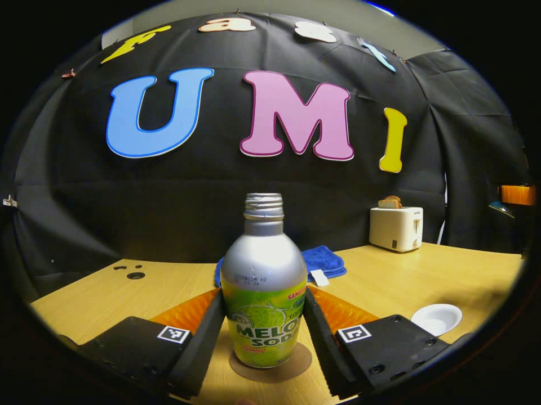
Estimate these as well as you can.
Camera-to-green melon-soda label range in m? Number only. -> 0.091
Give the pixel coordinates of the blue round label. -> not in the image
